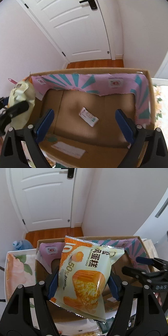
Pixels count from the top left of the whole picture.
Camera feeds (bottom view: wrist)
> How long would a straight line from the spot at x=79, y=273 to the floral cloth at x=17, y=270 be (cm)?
25.6
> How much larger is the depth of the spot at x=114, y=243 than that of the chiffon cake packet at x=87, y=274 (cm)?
13.2
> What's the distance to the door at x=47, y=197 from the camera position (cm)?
71.0
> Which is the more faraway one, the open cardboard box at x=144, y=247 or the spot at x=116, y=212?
spot at x=116, y=212
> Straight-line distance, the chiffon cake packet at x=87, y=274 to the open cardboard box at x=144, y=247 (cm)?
23.8
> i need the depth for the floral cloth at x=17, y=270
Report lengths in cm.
20.2
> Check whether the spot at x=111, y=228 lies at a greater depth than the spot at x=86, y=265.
Yes
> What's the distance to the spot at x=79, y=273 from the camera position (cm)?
9.0
